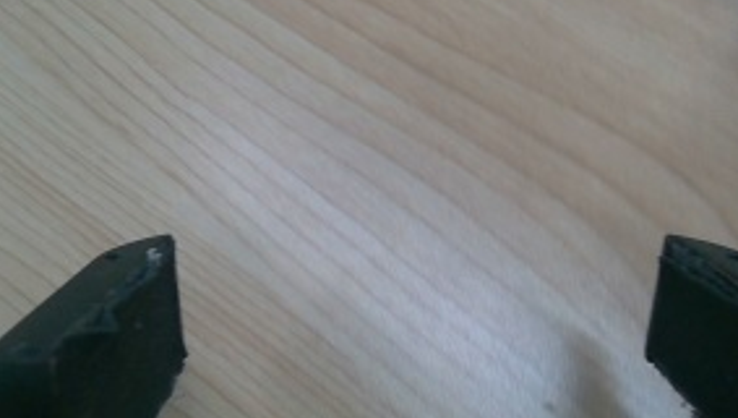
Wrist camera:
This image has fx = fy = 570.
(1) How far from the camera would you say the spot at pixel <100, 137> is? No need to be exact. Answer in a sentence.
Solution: The spot at pixel <100, 137> lies at roughly 151 millimeters from the camera.
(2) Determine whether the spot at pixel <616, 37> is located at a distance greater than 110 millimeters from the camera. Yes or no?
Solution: Yes
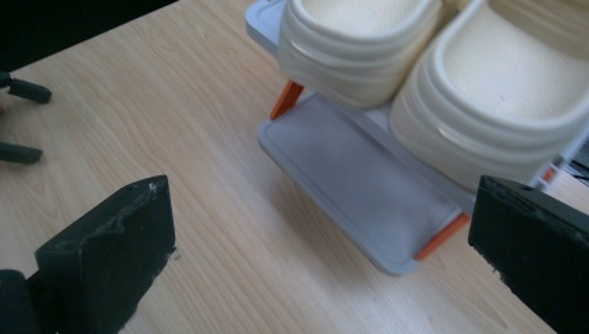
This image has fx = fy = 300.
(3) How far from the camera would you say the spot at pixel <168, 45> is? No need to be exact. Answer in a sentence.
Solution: The spot at pixel <168, 45> lies at roughly 471 millimeters from the camera.
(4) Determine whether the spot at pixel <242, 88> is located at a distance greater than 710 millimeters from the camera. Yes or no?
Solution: No
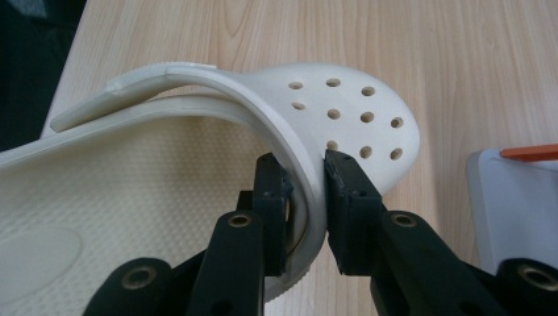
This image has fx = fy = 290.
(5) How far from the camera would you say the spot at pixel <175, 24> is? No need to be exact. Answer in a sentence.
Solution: The spot at pixel <175, 24> lies at roughly 218 millimeters from the camera.
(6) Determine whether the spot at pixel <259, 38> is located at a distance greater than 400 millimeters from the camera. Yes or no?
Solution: No
